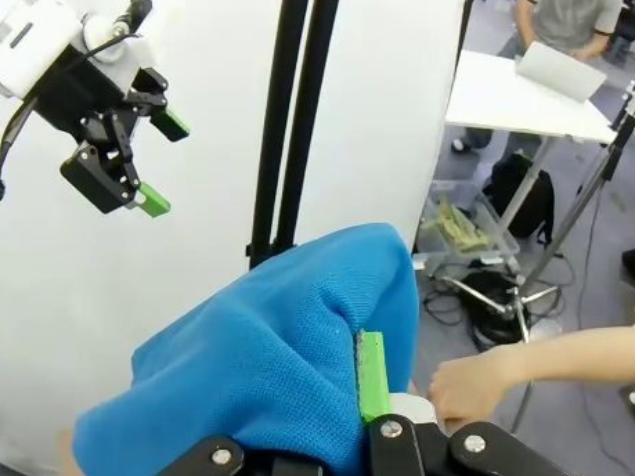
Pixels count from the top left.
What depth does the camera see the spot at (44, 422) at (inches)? 45 in
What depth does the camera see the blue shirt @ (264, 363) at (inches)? 4 in
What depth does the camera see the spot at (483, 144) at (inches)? 111 in
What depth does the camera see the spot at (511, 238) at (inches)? 91 in
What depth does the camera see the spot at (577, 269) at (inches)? 98 in
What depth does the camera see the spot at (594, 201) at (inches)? 119 in
